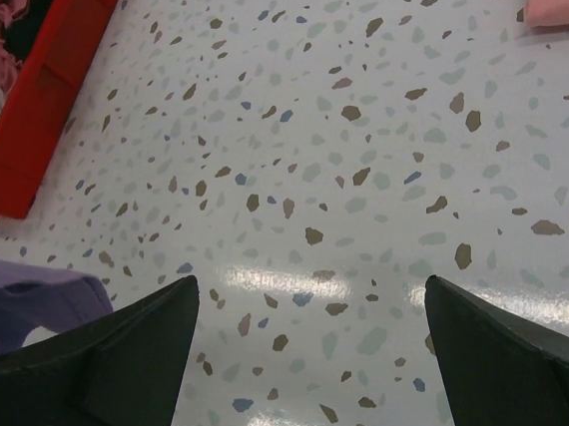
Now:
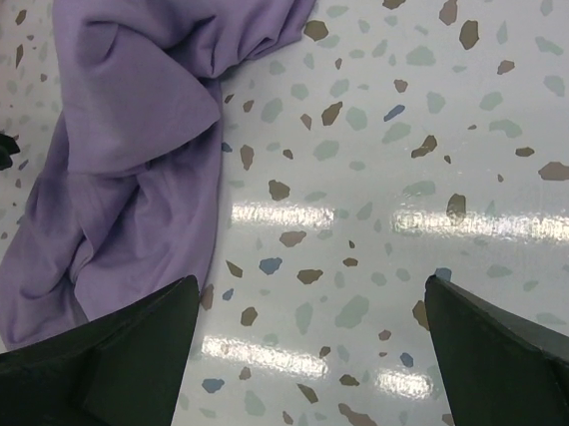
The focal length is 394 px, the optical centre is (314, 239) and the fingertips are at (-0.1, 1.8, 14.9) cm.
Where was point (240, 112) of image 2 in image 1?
[285, 173]
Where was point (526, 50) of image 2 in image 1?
[519, 134]
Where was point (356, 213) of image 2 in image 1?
[379, 257]
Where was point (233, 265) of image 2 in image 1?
[269, 298]
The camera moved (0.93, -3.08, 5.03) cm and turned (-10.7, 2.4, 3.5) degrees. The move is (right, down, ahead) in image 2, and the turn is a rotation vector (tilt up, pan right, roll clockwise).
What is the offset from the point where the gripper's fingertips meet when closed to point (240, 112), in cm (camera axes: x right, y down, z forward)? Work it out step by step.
In image 1: (285, 173)
Lens distortion: small
Corrected for the turn = (285, 173) rotated by (10.7, -2.4, -3.5) degrees = (260, 96)
Parallax in x = 260 - 240 = 20 px
Pixels from centre = 260 - 314 = -54 px
Depth = (focal length × move right - pixels from centre × move ahead) / parallax = (394 × 0.93 - (-54) × 5.03) / 20 = (366.42 - (-271.62)) / 20 = 638.04 / 20 = 31.9 cm
Right of the camera = (x - centre x) × depth / focal length = (240 - 314) × 31.9 / 394 = -6.0 cm
Down from the camera = (y - centre y) × depth / focal length = (112 - 239) × 31.9 / 394 = -10.3 cm
From the fingertips = (right, down, depth) - fingertips = (-6.0, -10.3, 31.9) - (-0.1, 1.8, 14.9) = (-5.9, -12.1, 17.0) cm
Is that point where the fingertips would close? no
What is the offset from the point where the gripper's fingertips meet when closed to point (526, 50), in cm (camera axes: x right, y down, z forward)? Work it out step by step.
In image 1: (519, 134)
Lens distortion: small
Corrected for the turn = (519, 134) rotated by (10.7, -2.4, -3.5) degrees = (503, 40)
Parallax in x = 503 - 526 = -23 px
Pixels from centre = 503 - 314 = 189 px
Depth = (focal length × move right - pixels from centre × move ahead) / parallax = (394 × 0.93 - 189 × 5.03) / (-23) = (366.42 - 950.67) / (-23) = -584.25 / (-23) = 25.4 cm
Right of the camera ≈ 13.9 cm
Down from the camera ≈ -12.4 cm
From the fingertips = (right, down, depth) - fingertips = (13.9, -12.4, 25.4) - (-0.1, 1.8, 14.9) = (14.0, -14.2, 10.5) cm
Is that point where the fingertips would close? no
